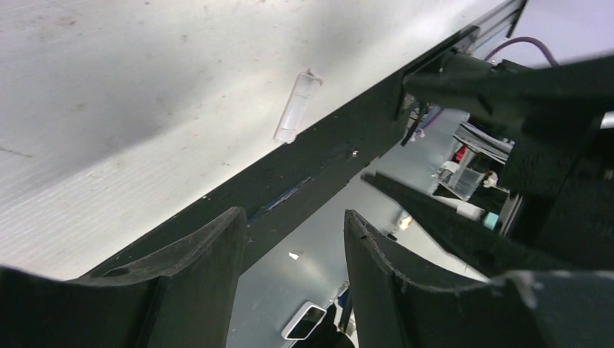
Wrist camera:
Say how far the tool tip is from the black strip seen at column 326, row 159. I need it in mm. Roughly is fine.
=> ~185 millimetres
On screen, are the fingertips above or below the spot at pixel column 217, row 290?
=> above
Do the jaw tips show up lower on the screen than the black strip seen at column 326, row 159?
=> yes
